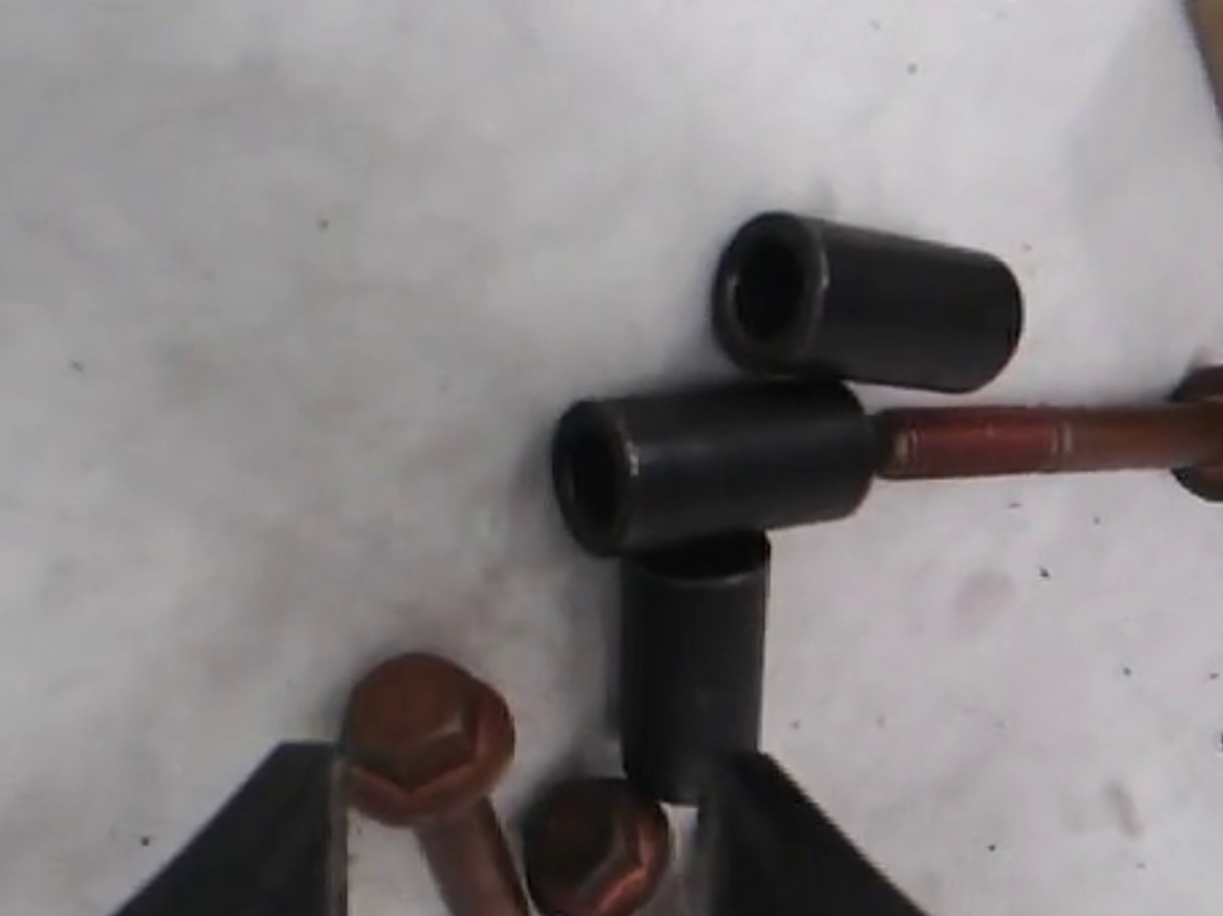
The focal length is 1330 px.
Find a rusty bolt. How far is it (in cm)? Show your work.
Pixel: (596, 841)
Edge pixels: (523, 858), (669, 858)
Span in pixels = 669 - 523 = 146 px
Actual span ≈ 1.8 cm
Depth = focal length × actual span / span in pixels = 1330 × 1.8 / 146 = 16.4 cm
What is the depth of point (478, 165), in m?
0.136
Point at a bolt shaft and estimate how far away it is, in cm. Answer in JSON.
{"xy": [464, 847], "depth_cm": 15.8}
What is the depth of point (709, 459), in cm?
14.4
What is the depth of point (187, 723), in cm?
14.5
